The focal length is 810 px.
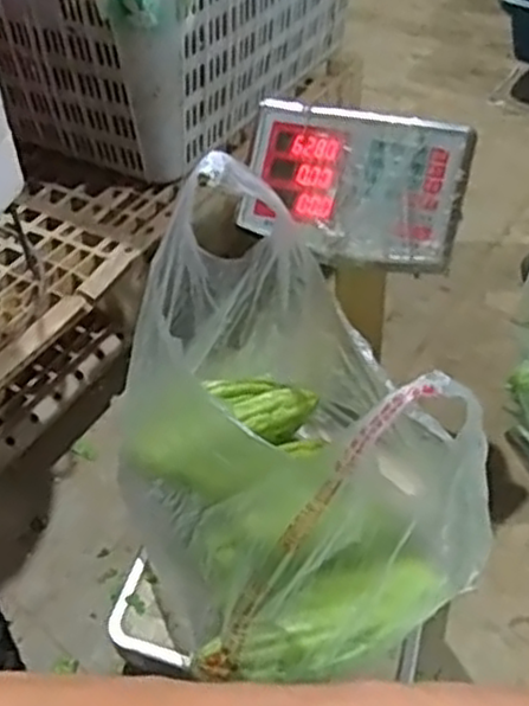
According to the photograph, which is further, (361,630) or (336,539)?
(361,630)

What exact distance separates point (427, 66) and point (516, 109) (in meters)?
0.238

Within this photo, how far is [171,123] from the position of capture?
3.824ft

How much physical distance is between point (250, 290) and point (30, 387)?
1.552ft

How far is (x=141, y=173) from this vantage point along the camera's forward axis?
1.238 m

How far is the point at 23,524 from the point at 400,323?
1.989 ft

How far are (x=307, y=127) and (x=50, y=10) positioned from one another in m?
0.446

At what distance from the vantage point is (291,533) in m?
0.601

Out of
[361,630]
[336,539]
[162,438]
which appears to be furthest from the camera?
[162,438]

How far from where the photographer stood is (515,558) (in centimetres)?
95.8

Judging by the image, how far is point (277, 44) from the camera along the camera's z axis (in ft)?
4.229

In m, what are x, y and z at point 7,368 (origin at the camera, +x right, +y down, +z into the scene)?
(-0.315, 0.020, 0.984)

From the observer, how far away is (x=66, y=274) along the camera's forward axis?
110.5 centimetres

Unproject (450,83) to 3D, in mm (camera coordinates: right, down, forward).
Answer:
(406, -589, 1771)

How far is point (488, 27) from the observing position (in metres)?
1.968

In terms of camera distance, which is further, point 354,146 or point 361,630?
point 354,146

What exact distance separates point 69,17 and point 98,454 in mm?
591

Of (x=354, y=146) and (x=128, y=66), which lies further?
(x=128, y=66)

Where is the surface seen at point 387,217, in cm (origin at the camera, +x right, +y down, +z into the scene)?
(13.0, -14.3, 86.0)

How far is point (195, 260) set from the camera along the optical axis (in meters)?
0.708

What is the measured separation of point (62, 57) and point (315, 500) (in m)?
0.831

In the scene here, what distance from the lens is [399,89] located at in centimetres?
174.7

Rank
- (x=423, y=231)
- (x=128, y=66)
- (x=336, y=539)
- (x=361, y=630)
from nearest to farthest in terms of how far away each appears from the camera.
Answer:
(x=336, y=539) → (x=361, y=630) → (x=423, y=231) → (x=128, y=66)
